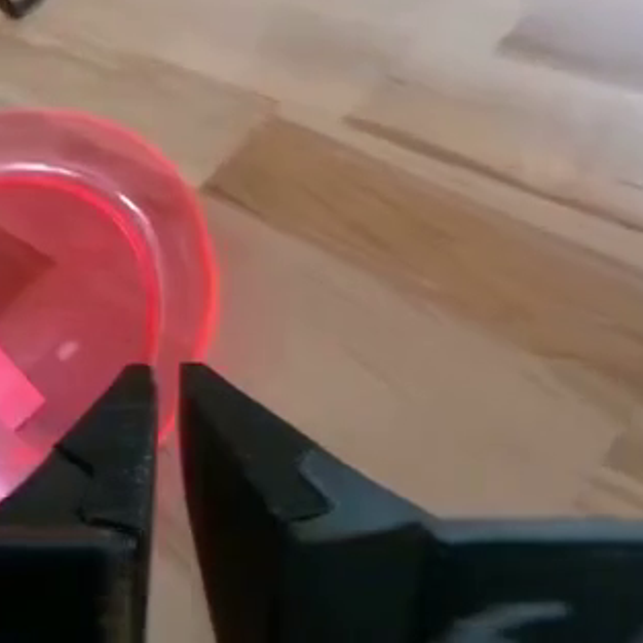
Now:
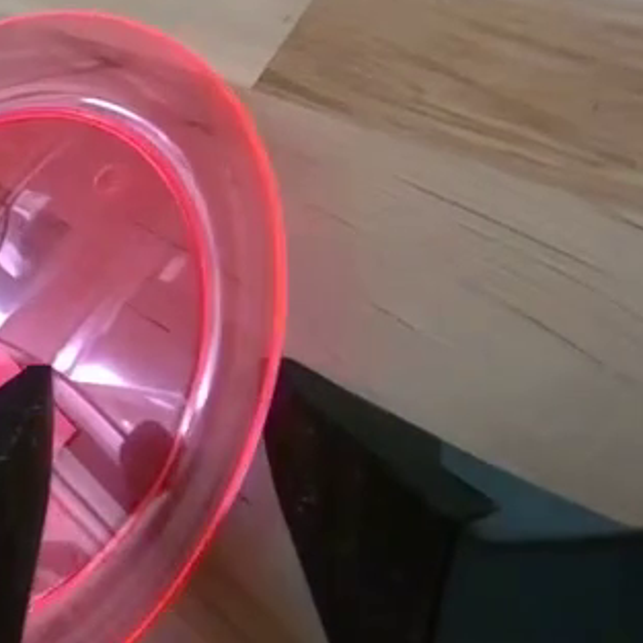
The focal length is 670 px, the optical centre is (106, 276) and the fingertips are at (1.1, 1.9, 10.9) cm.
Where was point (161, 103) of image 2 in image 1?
[138, 192]
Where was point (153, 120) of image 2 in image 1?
[130, 202]
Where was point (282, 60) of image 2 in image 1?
[221, 176]
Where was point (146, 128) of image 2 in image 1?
[125, 206]
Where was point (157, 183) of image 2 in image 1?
[125, 244]
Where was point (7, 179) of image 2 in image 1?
[5, 223]
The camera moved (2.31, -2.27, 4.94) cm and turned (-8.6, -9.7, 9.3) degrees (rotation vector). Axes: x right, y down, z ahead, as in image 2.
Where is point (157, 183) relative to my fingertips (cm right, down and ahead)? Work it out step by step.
Match in image 1: (125, 244)
Lens distortion: small
Corrected for the turn = (125, 244) rotated by (8.6, 9.7, -9.3) degrees = (227, 128)
Parallax in x = 227 - 157 = 70 px
Pixels from centre = 227 - 106 = 121 px
Depth = (focal length · move right - pixels from centre · move ahead) / parallax = (670 · 2.31 - 121 · 4.94) / 70 = (1547.7 - 597.74) / 70 = 949.96 / 70 = 13.6 cm
Right of the camera = (x - centre x) · depth / focal length = (157 - 106) · 13.6 / 670 = 1.0 cm
Down from the camera = (y - centre y) · depth / focal length = (183 - 276) · 13.6 / 670 = -1.9 cm
From the fingertips = (right, down, depth) - fingertips = (1.0, -1.9, 13.6) - (1.1, 1.9, 10.9) = (-0.1, -3.8, 2.7) cm
Between the fingers? no
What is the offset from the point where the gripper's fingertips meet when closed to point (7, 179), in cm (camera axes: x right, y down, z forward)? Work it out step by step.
Match in image 1: (5, 223)
Lens distortion: small
Corrected for the turn = (5, 223) rotated by (8.6, 9.7, -9.3) degrees = (102, 129)
Parallax in x = 102 - 7 = 95 px
Pixels from centre = 102 - 106 = -4 px
Depth = (focal length · move right - pixels from centre · move ahead) / parallax = (670 · 2.31 - (-4) · 4.94) / 95 = (1547.7 - (-19.76)) / 95 = 1567.46 / 95 = 16.5 cm
Right of the camera = (x - centre x) · depth / focal length = (7 - 106) · 16.5 / 670 = -2.4 cm
Down from the camera = (y - centre y) · depth / focal length = (179 - 276) · 16.5 / 670 = -2.4 cm
From the fingertips = (right, down, depth) - fingertips = (-2.4, -2.4, 16.5) - (1.1, 1.9, 10.9) = (-3.5, -4.3, 5.6) cm
Between the fingers? no
